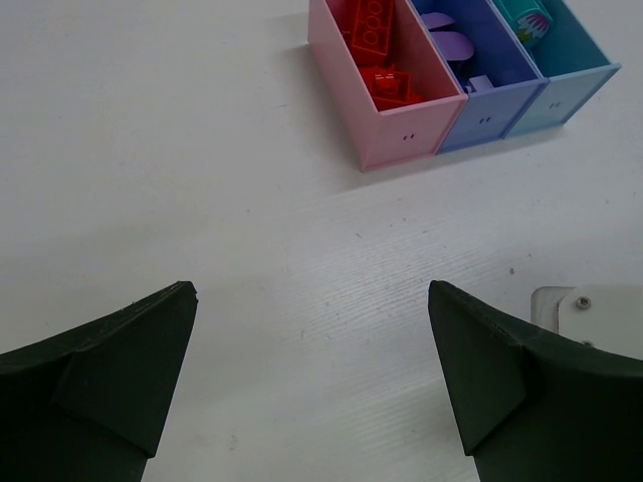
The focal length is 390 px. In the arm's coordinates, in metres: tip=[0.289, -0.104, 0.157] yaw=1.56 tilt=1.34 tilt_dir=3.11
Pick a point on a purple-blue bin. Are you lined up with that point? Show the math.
Purple-blue bin: at (492, 110)
Going straight down, the gripper lands at: (299, 358)
Offset right in the picture ≈ 0.158 m
Offset up in the picture ≈ 0.194 m
Picture right, in the arm's axes = (cos(yaw), sin(yaw)) = (cos(1.56), sin(1.56)) = (0.011, 1.000)
Picture up, in the arm's axes = (-sin(yaw), cos(yaw)) = (-1.000, 0.011)
Move = offset right · picture right + offset up · picture up = 0.158 · (0.011, 1.000) + 0.194 · (-1.000, 0.011) = (-0.192, 0.160) m
Goal = tip + move = (0.289, -0.104) + (-0.192, 0.160) = (0.097, 0.056) m
Distance to move = √((-0.192)² + 0.160²) = 0.250 m
Lined up (within 0.02 m)? 0.250 ≥ 0.02, so no
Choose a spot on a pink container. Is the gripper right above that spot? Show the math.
Pink container: at (394, 136)
Going straight down, the gripper lands at: (299, 358)
Offset right in the picture ≈ 0.071 m
Offset up in the picture ≈ 0.166 m
Picture right, in the arm's axes = (cos(yaw), sin(yaw)) = (cos(1.56), sin(1.56)) = (0.011, 1.000)
Picture up, in the arm's axes = (-sin(yaw), cos(yaw)) = (-1.000, 0.011)
Move = offset right · picture right + offset up · picture up = 0.071 · (0.011, 1.000) + 0.166 · (-1.000, 0.011) = (-0.165, 0.073) m
Goal = tip + move = (0.289, -0.104) + (-0.165, 0.073) = (0.124, -0.031) m
Distance to move = √((-0.165)² + 0.073²) = 0.180 m
Lined up (within 0.02 m)? 0.180 ≥ 0.02, so no
